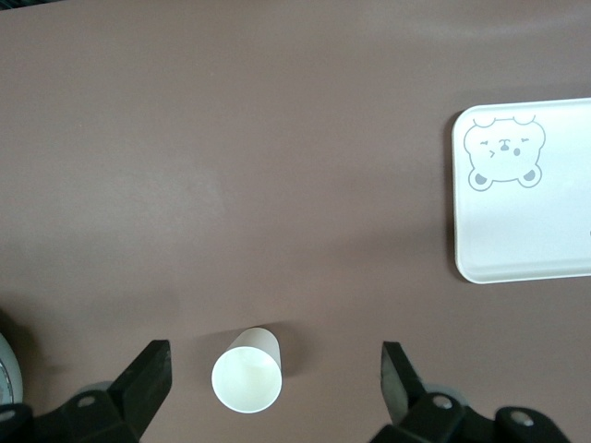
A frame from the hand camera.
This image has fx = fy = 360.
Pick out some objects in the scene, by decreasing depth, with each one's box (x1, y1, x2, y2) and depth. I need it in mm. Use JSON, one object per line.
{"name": "white paper cup", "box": [211, 328, 282, 413], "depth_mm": 451}
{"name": "white rectangular tray", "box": [452, 99, 591, 283], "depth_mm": 448}

